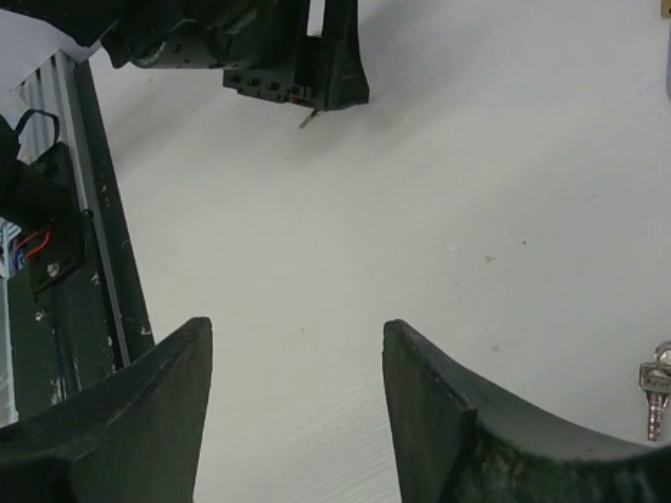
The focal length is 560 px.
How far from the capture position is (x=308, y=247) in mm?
447

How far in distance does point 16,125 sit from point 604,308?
28.12 inches

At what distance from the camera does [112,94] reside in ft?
2.22

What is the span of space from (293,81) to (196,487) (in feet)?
0.99

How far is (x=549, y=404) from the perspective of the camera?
0.33m

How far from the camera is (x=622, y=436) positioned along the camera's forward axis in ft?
1.00

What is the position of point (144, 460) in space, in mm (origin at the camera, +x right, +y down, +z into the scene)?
(-30, 32, 85)

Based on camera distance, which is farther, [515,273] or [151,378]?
[515,273]

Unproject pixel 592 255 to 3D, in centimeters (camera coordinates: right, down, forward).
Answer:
(15.7, 0.2, 35.3)

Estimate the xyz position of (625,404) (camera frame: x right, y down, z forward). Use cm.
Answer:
(15.7, 8.3, 31.1)

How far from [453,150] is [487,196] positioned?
1.98 inches

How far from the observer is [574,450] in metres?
0.07

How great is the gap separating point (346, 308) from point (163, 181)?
0.26 m

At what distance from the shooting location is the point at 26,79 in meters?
0.79

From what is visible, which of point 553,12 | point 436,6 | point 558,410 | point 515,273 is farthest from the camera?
point 436,6

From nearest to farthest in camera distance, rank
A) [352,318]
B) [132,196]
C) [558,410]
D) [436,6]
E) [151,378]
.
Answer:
[151,378] → [558,410] → [352,318] → [436,6] → [132,196]

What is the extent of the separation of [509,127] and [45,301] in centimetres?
46.4

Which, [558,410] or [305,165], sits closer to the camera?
[558,410]

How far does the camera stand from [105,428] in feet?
0.25

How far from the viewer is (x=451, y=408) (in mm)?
87

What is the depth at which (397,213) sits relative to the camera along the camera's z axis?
42.6 cm

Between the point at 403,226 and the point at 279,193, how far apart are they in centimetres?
12.3

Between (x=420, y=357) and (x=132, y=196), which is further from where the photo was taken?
(x=132, y=196)
